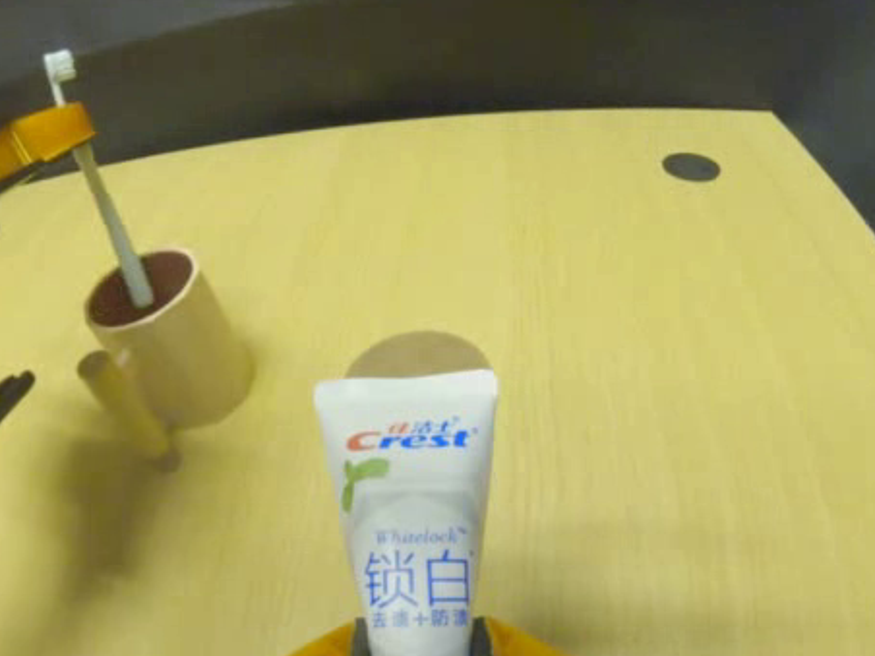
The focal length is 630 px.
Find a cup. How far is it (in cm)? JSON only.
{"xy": [171, 337], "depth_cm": 29.6}
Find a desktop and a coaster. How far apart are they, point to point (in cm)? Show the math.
Desktop: at (703, 449), depth ≈ 29.7 cm
Coaster: at (417, 355), depth ≈ 36.9 cm
Gap across the image ≈ 15.8 cm
Depth gap = 36.9 − 29.7 = 7.2 cm
Distance = √(gap across the image² + depth gap²) = √(15.8² + 7.2²) = 17.4 cm
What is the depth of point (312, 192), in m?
0.54
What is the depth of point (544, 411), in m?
0.33
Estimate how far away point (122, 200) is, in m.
0.60
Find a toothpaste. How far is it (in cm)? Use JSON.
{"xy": [417, 566], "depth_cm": 13.0}
